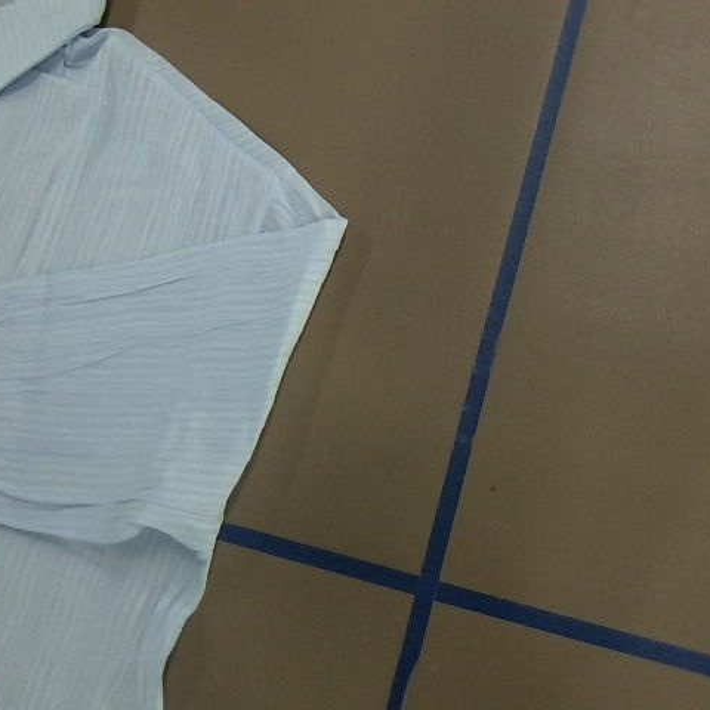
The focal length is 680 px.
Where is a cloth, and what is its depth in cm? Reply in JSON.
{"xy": [156, 247], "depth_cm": 39.5}
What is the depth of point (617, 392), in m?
0.360
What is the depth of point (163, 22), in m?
0.421
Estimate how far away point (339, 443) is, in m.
0.367
